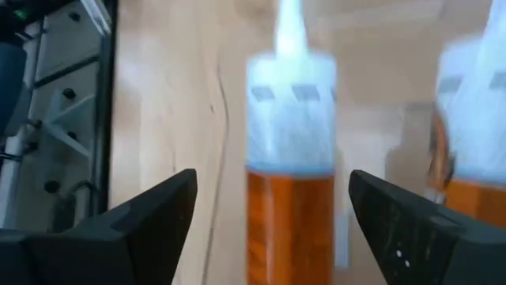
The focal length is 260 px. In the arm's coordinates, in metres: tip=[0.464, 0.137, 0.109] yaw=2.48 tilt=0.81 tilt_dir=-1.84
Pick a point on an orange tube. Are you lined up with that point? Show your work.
Orange tube: pixel (290, 190)
Where the gripper would land if it went straight down: (278, 187)
Offset right in the picture ~ 0.005 m
Offset up in the picture ~ -0.001 m
Picture right, in the arm's axes = (cos(yaw), sin(yaw)) = (cos(2.48), sin(2.48)) = (-0.789, 0.614)
Picture up, in the arm's axes = (-sin(yaw), cos(yaw)) = (-0.614, -0.789)
Move = offset right * picture right + offset up * picture up = 0.005 * (-0.789, 0.614) + (-0.001) * (-0.614, -0.789) = (-0.003, 0.004) m
Target = tip + move = (0.464, 0.137) + (-0.003, 0.004) = (0.461, 0.141) m
Length of the move = sqrt((-0.003)**2 + 0.004**2) = 0.005 m
Lined up (within 0.02 m)? 0.005 < 0.02, so yes
